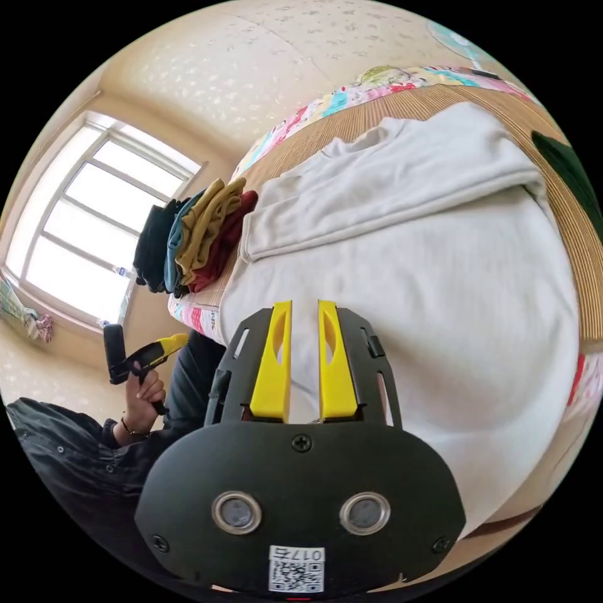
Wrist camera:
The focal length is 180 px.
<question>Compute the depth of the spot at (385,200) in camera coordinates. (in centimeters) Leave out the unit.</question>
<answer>19.1</answer>
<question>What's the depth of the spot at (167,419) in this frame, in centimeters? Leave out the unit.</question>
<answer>35.2</answer>
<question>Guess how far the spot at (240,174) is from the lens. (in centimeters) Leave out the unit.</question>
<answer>92.9</answer>
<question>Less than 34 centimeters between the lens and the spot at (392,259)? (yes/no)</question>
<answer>yes</answer>
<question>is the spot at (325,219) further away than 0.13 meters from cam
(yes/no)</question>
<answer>yes</answer>
